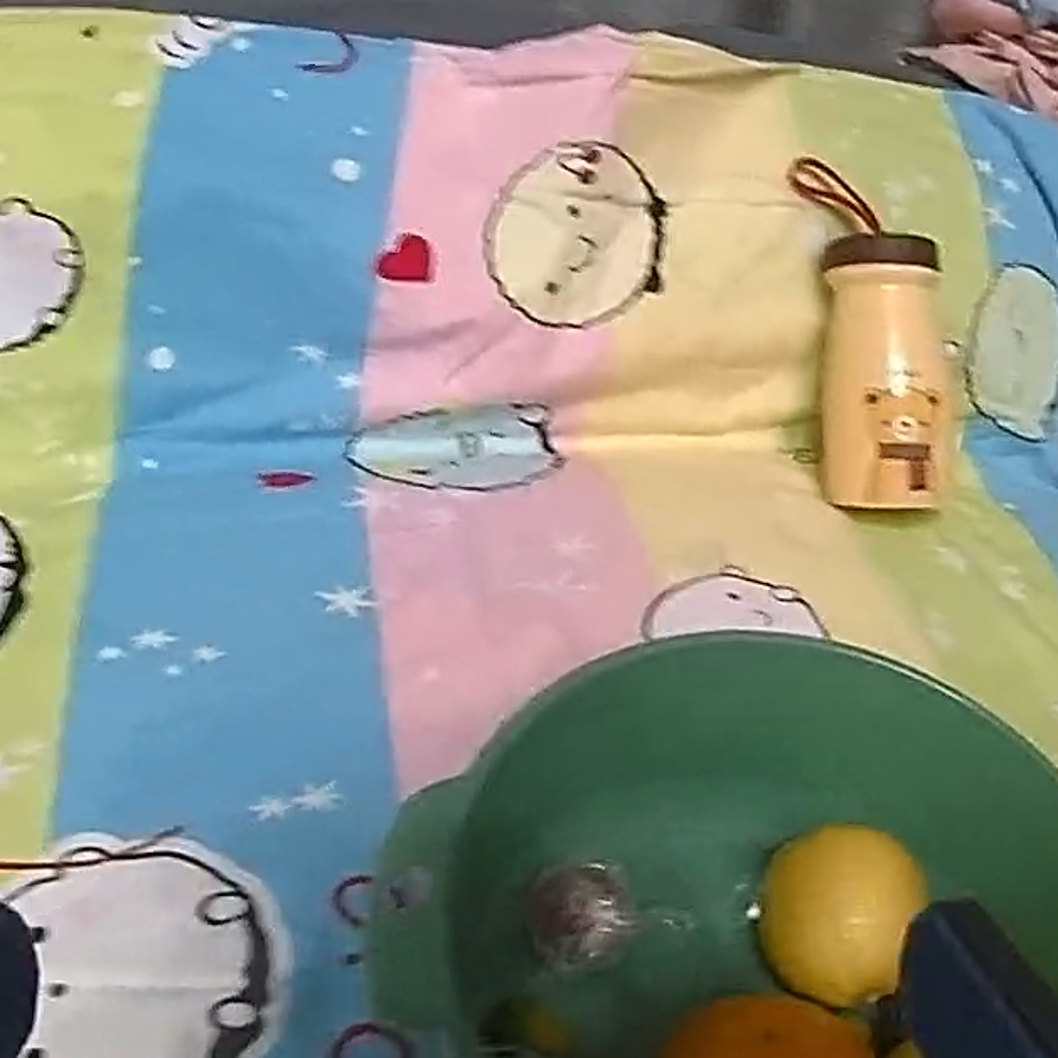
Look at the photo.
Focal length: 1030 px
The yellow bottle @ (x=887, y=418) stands 12.3 cm high.
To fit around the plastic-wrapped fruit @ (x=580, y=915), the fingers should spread 3.2 cm.
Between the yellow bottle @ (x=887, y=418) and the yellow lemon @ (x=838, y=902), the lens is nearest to the yellow lemon.
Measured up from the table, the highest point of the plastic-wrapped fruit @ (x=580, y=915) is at 2.7 cm.
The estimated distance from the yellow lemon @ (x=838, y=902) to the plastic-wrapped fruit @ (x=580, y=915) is 7.6 cm.
